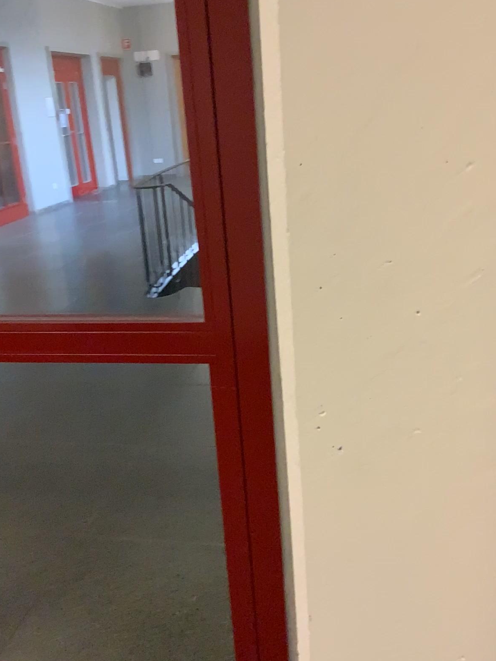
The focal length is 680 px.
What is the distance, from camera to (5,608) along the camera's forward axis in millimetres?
2209

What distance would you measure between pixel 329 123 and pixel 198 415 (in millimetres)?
2970

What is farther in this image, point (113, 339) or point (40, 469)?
point (40, 469)

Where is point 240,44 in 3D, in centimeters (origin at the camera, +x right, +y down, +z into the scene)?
(-1, -49, 115)

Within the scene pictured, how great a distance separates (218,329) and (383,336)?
0.73 metres

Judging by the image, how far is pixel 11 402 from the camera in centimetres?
371

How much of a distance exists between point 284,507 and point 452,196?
45cm

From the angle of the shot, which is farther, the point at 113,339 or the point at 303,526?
the point at 113,339

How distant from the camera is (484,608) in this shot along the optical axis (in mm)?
733

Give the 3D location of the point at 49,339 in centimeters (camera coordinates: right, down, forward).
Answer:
(-42, 2, 144)

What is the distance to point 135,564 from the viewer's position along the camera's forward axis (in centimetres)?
237

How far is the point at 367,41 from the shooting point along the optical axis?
1.84 feet

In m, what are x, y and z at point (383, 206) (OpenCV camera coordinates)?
(0.12, -0.11, 0.61)

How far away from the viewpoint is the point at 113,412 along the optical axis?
353 centimetres

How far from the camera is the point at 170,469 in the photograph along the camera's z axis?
9.77 ft

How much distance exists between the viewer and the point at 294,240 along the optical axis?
2.09 ft

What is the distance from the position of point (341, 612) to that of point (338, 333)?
33 cm

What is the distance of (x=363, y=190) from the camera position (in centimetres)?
61

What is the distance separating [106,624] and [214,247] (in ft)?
4.57

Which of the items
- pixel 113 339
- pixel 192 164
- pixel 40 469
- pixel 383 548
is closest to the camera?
pixel 383 548

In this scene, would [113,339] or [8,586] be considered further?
[8,586]

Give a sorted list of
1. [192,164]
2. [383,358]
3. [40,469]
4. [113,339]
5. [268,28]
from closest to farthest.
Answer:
[268,28] < [383,358] < [192,164] < [113,339] < [40,469]

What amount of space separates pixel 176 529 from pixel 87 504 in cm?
43
